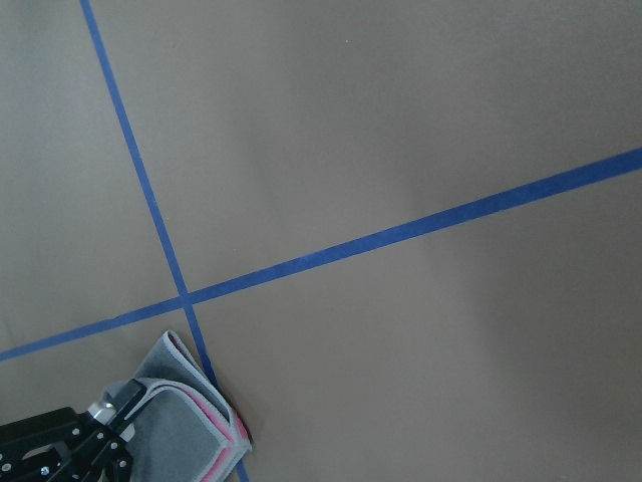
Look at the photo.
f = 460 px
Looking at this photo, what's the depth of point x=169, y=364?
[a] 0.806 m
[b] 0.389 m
b
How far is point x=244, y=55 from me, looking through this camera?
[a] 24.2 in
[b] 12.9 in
b
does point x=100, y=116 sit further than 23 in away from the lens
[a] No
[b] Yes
a
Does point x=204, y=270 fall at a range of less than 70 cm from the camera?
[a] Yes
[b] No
a
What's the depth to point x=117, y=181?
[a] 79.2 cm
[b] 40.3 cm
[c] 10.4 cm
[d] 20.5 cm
b
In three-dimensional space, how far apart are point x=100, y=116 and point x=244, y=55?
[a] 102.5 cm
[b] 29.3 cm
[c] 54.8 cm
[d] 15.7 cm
d
